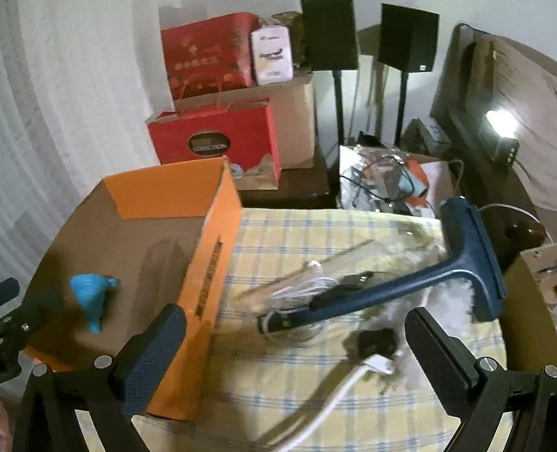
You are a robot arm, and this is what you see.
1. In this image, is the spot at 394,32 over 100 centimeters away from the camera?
no
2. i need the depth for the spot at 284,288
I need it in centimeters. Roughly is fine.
30 centimeters
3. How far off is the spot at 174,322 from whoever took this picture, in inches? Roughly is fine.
4 inches
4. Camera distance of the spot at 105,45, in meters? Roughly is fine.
0.35 meters
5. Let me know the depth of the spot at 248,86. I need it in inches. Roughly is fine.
24 inches
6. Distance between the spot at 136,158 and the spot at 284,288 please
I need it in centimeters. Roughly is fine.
45 centimeters
